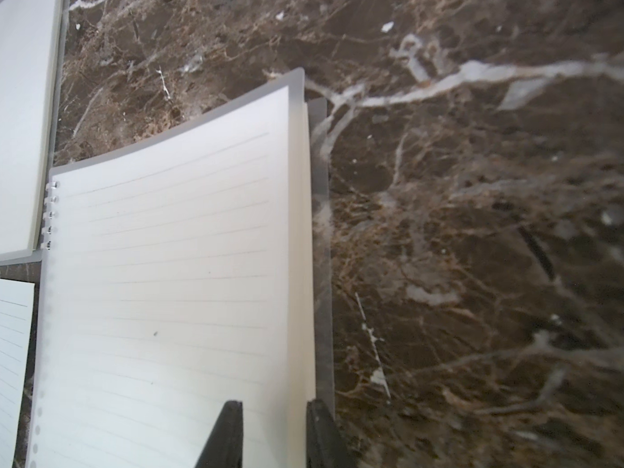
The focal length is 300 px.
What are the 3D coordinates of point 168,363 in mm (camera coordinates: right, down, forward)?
(-69, 58, 134)

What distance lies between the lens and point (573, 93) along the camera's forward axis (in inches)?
4.14

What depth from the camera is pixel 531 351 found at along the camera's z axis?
0.097 metres

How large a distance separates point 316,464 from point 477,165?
99 mm

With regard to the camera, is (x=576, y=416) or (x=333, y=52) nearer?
(x=576, y=416)

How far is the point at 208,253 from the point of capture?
137mm

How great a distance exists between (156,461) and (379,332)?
0.118 meters

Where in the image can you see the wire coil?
(49, 212)

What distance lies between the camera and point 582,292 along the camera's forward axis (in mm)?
96

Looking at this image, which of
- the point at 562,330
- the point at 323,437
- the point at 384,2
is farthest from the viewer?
the point at 384,2

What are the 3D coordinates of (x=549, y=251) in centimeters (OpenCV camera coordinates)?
(6.9, 0.5, 10.0)

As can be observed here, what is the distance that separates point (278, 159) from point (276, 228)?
3.0cm

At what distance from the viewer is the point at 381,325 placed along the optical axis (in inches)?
4.38

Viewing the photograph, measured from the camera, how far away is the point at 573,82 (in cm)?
10.6

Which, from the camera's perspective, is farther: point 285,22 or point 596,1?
point 285,22

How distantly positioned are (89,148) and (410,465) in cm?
24.4

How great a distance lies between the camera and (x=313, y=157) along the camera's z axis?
0.430ft

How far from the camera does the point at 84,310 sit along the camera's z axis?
162 mm
